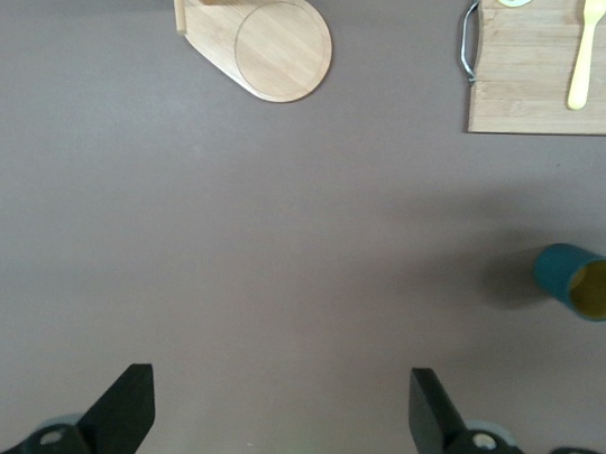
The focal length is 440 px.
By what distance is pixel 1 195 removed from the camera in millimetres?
637

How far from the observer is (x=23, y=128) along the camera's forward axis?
24.34 inches

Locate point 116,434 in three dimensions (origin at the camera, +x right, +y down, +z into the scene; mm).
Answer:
(-53, 59, 123)

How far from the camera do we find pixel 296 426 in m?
0.676

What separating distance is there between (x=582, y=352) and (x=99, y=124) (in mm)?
774

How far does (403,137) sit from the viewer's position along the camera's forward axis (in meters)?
0.593

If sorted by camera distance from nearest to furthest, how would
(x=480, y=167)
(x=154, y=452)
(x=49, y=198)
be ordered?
(x=480, y=167)
(x=49, y=198)
(x=154, y=452)

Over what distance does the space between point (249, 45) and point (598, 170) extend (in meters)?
0.505

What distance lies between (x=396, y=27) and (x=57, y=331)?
2.175 feet

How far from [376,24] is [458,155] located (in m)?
0.207

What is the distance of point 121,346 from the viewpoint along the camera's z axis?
0.668 metres

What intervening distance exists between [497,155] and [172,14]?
1.577ft

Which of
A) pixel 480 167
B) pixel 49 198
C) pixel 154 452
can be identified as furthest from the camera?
pixel 154 452

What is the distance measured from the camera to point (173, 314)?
2.148ft

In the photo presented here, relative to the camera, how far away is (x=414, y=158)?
59.7cm

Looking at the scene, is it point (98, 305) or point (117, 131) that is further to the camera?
point (98, 305)

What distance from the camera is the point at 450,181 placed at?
0.600 m

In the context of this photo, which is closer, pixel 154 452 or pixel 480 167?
pixel 480 167

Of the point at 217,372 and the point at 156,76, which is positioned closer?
the point at 156,76

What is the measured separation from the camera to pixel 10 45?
0.600 m

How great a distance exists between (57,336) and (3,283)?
0.114 meters

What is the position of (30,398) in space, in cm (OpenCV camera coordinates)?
(-43.2, 27.3, 69.1)

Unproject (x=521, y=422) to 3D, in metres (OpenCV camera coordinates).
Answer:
(0.334, 0.299, 0.654)
